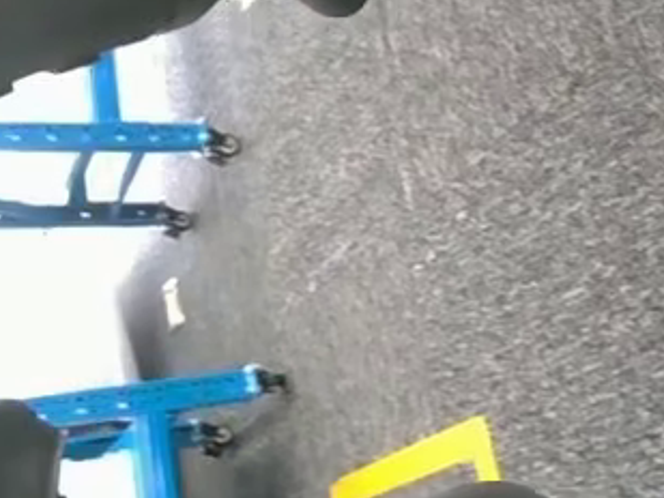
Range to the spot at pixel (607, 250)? 0.734 meters
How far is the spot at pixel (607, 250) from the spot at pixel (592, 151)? 0.082 meters
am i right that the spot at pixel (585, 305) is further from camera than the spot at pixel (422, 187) no
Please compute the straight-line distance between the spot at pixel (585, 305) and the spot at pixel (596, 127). 0.151 meters
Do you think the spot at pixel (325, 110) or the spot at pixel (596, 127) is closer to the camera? the spot at pixel (596, 127)
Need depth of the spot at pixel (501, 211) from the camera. 0.845 meters
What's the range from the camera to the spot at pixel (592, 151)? 0.737 meters
